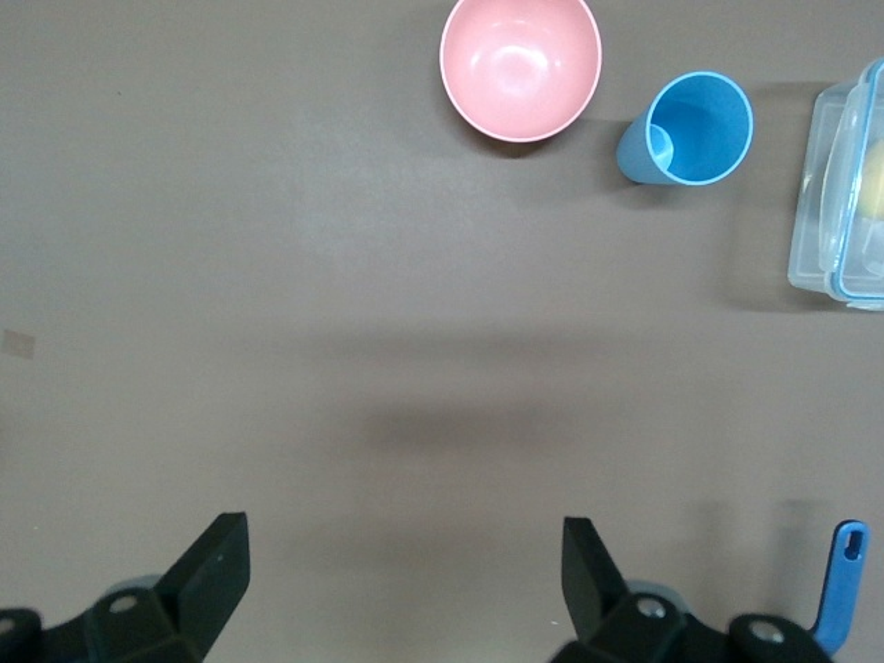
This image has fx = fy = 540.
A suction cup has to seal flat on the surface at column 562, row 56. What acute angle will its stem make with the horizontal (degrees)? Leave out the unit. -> 51
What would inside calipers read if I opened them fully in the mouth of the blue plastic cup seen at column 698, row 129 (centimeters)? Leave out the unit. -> 7.6
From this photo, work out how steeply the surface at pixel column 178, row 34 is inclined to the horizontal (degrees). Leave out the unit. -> 0
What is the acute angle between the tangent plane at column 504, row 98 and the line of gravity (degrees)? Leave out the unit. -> 81
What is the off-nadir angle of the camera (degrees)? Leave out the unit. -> 9
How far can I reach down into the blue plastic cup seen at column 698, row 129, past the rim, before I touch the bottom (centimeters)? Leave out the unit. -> 10.0
